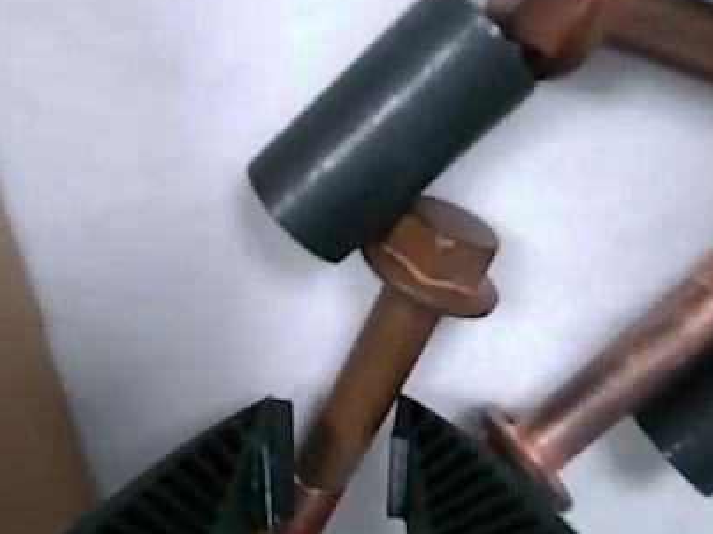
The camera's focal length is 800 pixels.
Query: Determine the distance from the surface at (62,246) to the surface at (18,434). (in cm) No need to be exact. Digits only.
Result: 3
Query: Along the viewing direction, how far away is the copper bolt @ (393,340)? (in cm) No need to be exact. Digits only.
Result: 12
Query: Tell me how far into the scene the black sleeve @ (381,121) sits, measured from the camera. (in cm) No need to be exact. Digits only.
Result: 10
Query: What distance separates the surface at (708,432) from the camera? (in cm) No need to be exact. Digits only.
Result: 12
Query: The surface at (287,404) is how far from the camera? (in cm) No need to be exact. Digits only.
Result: 13
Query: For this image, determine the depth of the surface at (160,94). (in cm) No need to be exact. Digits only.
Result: 11
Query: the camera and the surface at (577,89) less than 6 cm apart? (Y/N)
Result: N.
